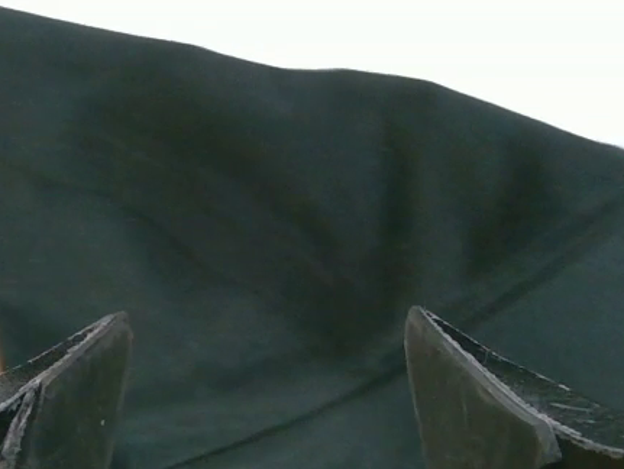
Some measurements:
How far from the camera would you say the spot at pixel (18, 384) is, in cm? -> The distance from the camera to the spot at pixel (18, 384) is 9.0 cm.
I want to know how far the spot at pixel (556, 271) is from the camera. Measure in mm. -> The distance between the lens and the spot at pixel (556, 271) is 168 mm.
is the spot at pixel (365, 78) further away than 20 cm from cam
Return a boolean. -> False
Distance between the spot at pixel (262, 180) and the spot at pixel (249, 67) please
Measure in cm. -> Straight-line distance, the spot at pixel (262, 180) to the spot at pixel (249, 67): 3.2 cm.
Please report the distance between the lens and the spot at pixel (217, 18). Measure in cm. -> In this image, the depth of the spot at pixel (217, 18) is roughly 16.3 cm.
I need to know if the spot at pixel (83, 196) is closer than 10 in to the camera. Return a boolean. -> True
